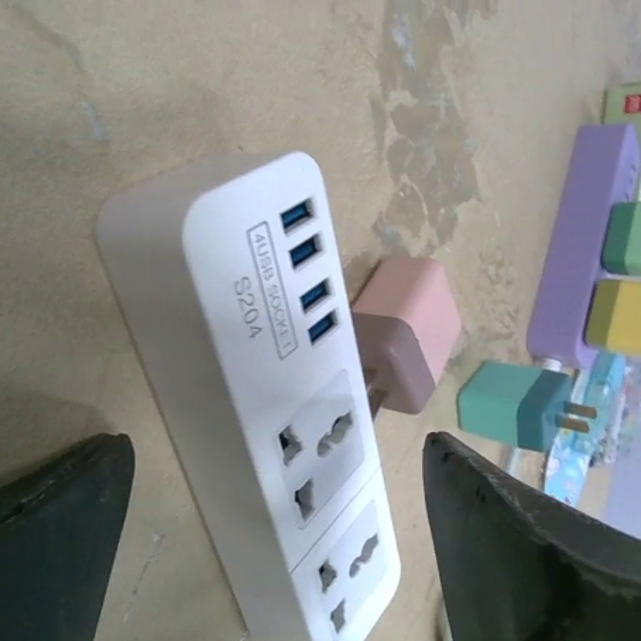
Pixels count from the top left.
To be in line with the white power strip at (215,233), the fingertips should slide 1.1 centimetres left.
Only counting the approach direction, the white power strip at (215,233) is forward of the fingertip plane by 2.1 centimetres.
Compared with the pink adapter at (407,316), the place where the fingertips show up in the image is lower.
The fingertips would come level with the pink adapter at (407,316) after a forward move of 6.5 centimetres.
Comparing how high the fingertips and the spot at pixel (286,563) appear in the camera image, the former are higher.
